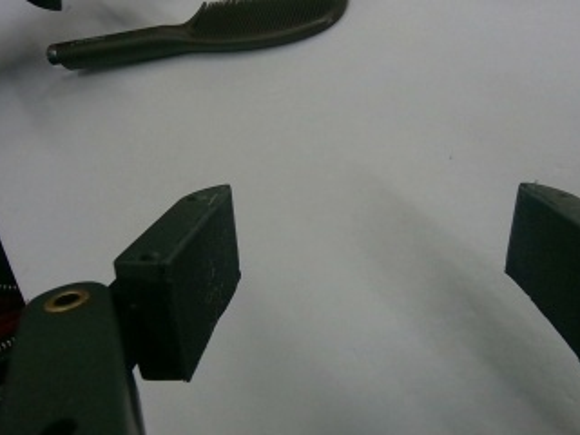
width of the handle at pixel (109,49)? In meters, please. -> 0.018
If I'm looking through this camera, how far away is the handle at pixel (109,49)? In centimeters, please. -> 26.5
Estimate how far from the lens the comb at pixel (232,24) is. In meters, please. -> 0.246
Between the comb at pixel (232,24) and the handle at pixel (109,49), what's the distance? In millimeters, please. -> 92
